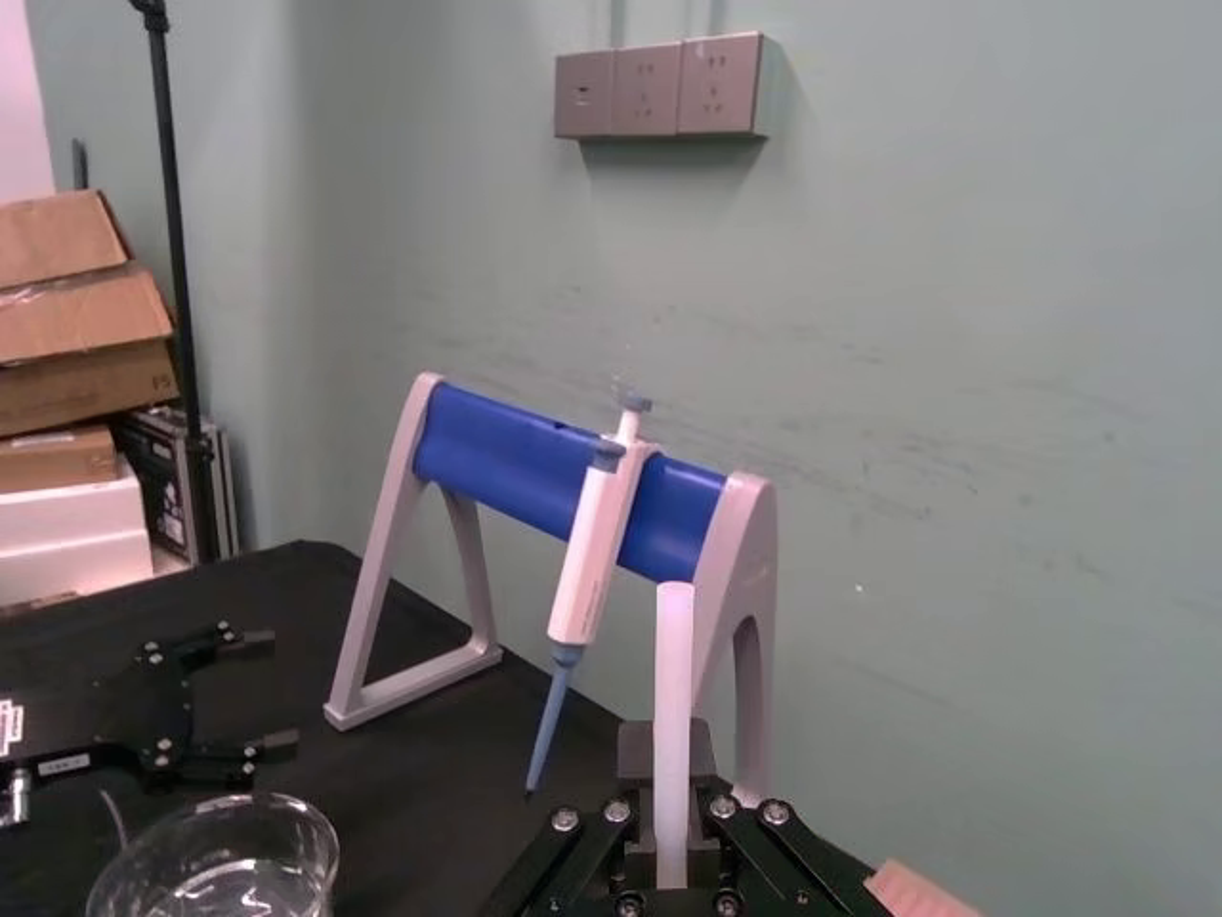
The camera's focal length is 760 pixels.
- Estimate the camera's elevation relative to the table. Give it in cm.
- The camera is 39.9 cm above the table.
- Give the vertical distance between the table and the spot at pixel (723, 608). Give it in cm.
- Measured up from the table, the spot at pixel (723, 608) is at 20.5 cm.
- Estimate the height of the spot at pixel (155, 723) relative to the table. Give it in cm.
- The spot at pixel (155, 723) is 11.6 cm above the table.
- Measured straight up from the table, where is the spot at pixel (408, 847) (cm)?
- Measured up from the table, the spot at pixel (408, 847) is at 0.0 cm.
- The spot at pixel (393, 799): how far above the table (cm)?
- The spot at pixel (393, 799) is 0.0 cm above the table.
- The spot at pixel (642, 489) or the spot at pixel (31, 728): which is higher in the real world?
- The one that's higher is the spot at pixel (642, 489).
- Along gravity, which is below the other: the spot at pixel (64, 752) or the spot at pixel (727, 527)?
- Of the spot at pixel (64, 752) and the spot at pixel (727, 527), the spot at pixel (64, 752) is lower.
